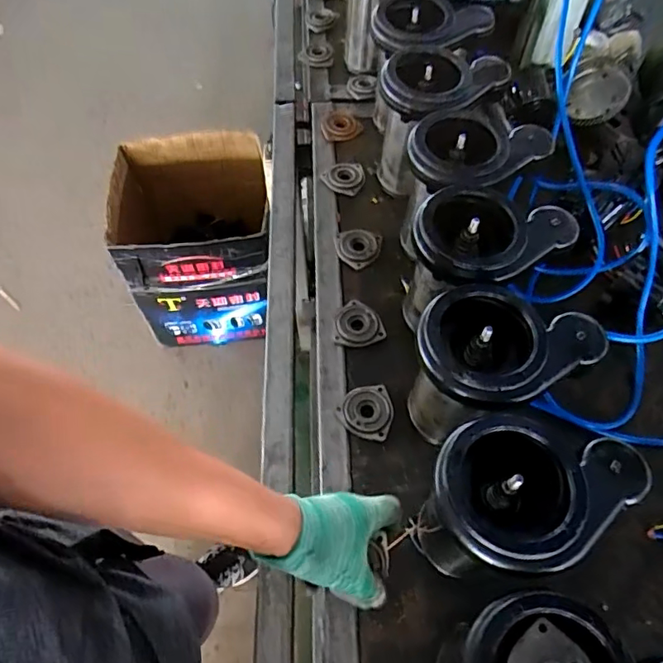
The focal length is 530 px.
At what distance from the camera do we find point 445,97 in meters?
0.673

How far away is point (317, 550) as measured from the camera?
43.0 centimetres

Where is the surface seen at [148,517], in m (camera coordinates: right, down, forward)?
(-0.135, 0.136, 0.390)

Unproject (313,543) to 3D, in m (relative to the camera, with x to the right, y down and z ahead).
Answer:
(-0.014, 0.173, 0.432)

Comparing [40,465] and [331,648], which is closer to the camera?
[40,465]

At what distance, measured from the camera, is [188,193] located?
60.71 inches

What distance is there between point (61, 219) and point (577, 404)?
1.850m

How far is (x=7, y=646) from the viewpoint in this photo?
0.263m

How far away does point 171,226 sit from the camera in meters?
1.632

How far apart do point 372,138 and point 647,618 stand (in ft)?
2.511

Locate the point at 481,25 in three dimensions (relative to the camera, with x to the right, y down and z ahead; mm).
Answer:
(216, -441, 763)

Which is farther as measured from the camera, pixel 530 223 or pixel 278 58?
pixel 278 58

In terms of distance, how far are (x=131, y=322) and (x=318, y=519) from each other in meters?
1.398

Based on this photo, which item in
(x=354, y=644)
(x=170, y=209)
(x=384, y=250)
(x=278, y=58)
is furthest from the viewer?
(x=170, y=209)

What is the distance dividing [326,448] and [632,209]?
1.782 ft

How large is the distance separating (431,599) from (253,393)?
108.6 cm

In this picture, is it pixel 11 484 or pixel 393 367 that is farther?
pixel 393 367

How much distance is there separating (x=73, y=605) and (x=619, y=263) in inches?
26.87

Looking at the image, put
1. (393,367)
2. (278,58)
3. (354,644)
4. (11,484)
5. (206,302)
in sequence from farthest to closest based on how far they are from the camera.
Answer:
(206,302), (278,58), (393,367), (354,644), (11,484)

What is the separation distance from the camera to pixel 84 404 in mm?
357

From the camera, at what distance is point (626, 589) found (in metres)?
0.540

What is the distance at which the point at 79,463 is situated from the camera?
0.353 metres

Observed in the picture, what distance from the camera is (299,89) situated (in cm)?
159.4
